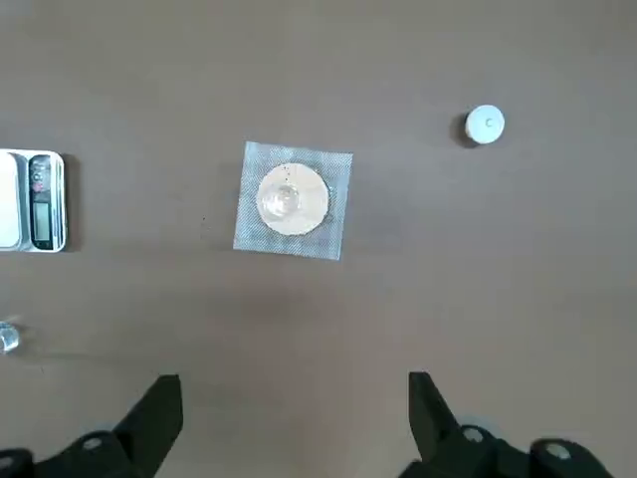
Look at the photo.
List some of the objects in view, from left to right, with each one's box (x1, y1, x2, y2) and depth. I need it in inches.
1. digital pocket scale: [0, 149, 67, 253]; 22.2 in
2. blue mesh square: [233, 142, 352, 260]; 17.9 in
3. white round cap: [257, 163, 328, 235]; 17.4 in
4. white round cap: [466, 105, 505, 144]; 20.9 in

